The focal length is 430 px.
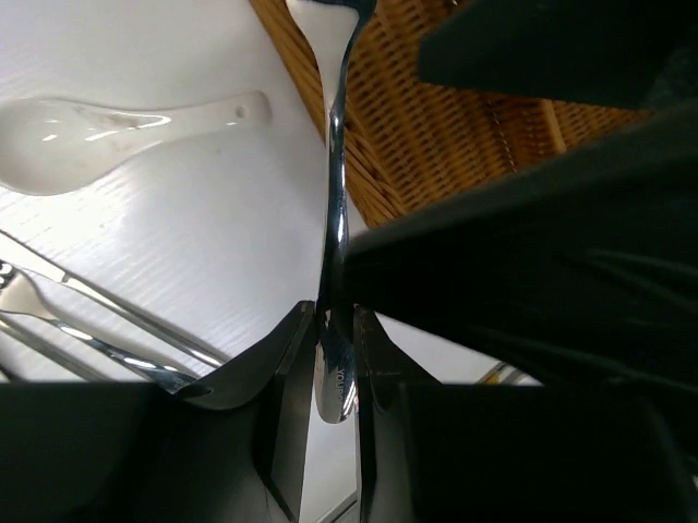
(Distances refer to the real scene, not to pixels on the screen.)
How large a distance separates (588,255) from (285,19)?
0.600ft

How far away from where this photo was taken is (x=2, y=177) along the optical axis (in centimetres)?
18.7

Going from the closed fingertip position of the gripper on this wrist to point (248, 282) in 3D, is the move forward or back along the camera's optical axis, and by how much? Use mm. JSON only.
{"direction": "forward", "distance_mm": 115}

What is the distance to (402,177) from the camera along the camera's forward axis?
28.5 cm

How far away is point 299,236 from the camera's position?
27.2cm

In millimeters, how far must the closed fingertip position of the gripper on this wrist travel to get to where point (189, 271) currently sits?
132

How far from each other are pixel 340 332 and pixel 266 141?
0.502ft

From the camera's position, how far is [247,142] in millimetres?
246

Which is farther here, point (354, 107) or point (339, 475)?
point (339, 475)

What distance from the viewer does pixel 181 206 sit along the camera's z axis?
23.9 cm

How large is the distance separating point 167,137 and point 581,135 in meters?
0.31

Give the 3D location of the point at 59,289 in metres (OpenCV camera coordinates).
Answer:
(-0.152, 0.013, 0.223)

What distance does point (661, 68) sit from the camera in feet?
0.38

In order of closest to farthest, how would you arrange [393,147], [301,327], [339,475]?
[301,327] < [393,147] < [339,475]

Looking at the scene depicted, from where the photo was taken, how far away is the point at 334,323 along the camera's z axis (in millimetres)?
139

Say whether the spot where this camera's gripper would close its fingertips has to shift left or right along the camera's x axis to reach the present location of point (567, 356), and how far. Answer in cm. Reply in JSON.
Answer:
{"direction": "right", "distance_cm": 3.8}

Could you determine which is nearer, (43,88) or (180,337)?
(43,88)

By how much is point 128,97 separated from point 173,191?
0.05m

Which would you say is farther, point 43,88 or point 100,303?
point 100,303

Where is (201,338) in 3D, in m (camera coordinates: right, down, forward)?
(-0.090, 0.044, 0.260)

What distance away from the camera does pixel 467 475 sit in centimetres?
3.0

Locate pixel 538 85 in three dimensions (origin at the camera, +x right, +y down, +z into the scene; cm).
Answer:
(5.6, -5.4, 12.6)

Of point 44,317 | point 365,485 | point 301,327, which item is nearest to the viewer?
point 365,485

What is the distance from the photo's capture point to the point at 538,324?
2.41 inches

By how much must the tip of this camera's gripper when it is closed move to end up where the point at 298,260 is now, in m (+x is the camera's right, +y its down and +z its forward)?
(-0.026, -0.020, 0.126)

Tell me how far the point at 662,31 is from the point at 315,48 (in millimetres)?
90

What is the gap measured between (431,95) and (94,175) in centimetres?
20.5
